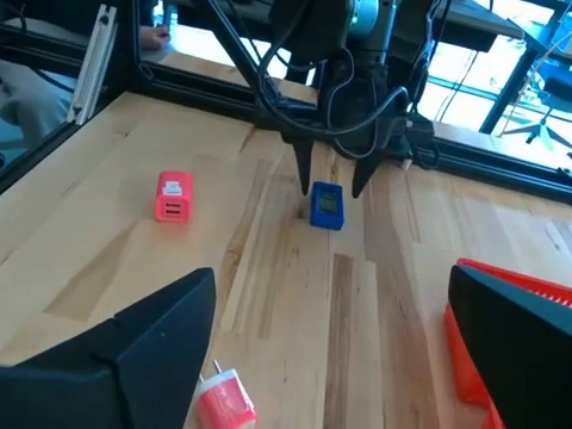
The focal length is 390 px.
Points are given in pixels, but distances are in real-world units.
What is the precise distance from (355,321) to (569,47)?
2477mm

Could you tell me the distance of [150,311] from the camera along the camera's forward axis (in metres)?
0.08

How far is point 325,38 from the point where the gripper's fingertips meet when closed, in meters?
0.24

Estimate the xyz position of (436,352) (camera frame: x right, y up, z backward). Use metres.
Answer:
(0.131, -0.120, -0.329)

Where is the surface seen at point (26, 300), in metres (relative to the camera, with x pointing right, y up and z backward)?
(-0.194, -0.065, -0.294)

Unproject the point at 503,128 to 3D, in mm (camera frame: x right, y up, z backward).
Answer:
(1640, 652, -2814)

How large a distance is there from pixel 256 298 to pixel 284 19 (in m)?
0.23

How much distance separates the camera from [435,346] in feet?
1.09

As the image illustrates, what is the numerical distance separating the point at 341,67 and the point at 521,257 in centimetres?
32.0

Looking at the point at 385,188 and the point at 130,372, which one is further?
the point at 385,188

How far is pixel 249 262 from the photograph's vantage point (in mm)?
365

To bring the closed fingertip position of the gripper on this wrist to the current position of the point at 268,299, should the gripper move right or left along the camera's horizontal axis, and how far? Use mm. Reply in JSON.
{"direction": "left", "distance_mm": 30}

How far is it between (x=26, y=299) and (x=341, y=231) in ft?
0.95

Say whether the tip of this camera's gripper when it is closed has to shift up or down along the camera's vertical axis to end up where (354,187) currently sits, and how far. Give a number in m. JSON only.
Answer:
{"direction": "up", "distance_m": 0.048}

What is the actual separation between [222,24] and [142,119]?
0.523 feet

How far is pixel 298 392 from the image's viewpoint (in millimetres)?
281

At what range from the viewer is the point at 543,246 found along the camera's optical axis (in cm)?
48.2

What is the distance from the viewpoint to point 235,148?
0.51 metres

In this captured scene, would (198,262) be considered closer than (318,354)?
No

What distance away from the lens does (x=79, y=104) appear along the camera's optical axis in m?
0.48

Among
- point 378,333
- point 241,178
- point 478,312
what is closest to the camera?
point 478,312

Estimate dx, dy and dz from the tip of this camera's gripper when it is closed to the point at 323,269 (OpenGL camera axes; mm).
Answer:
(22, -36, -269)

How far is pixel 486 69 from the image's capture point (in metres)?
2.75

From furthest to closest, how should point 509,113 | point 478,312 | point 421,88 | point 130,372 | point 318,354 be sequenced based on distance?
point 509,113 → point 421,88 → point 318,354 → point 478,312 → point 130,372

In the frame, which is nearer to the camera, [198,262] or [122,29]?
[198,262]

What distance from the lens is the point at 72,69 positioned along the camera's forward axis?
55.3 centimetres

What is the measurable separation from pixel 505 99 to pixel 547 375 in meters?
2.92
